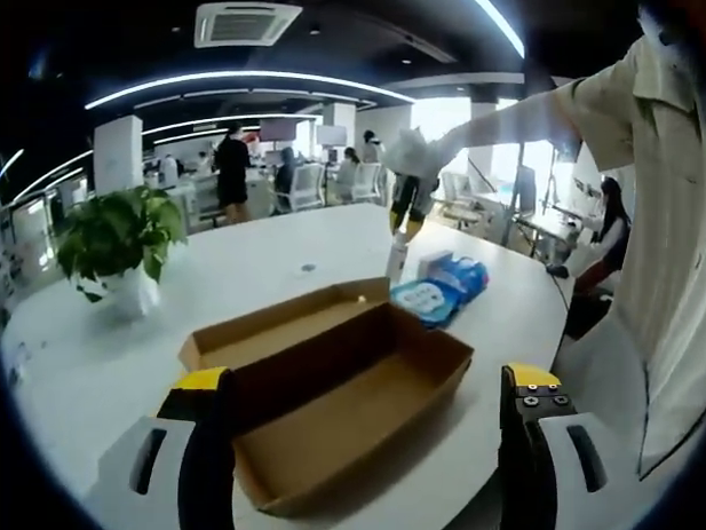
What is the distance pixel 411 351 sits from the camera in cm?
34.5

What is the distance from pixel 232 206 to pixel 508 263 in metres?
2.725

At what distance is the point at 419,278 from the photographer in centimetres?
58.7

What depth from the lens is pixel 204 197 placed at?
2541 millimetres

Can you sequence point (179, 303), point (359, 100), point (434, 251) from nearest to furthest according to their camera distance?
point (179, 303)
point (434, 251)
point (359, 100)

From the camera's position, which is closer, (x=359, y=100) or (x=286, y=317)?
(x=286, y=317)

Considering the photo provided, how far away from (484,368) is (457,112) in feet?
18.443

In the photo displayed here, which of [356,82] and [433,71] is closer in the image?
[433,71]

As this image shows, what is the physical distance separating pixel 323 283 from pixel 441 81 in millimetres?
5027

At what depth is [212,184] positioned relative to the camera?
2.521m

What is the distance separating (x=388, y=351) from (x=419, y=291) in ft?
0.518

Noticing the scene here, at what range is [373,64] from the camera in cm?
350.4

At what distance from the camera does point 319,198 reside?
2.983 m

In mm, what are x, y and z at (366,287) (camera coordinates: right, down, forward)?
(23, 39, 414)

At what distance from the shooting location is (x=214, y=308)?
466 millimetres

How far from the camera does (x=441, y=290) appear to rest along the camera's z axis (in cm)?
49.2

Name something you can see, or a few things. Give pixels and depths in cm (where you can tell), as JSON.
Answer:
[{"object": "brown cardboard shoe box", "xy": [347, 398], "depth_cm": 29.6}, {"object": "potted plant", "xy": [116, 237]}, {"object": "blue soft wipes pack", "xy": [438, 291], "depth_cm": 48.8}]

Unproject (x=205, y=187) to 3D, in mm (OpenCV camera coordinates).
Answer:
(-1853, -956, 2496)
